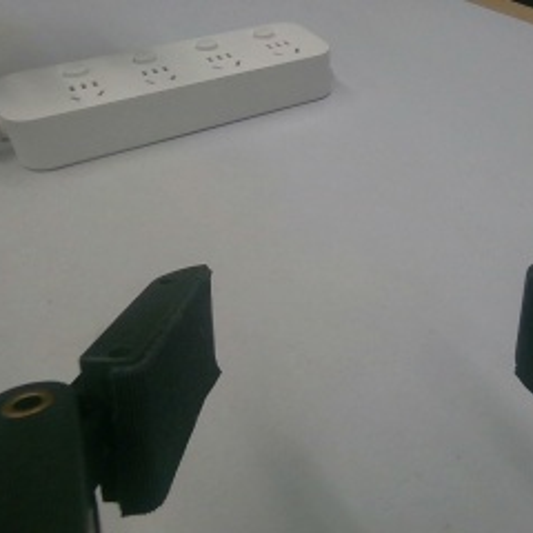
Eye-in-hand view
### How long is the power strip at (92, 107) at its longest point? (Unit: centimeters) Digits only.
19.5

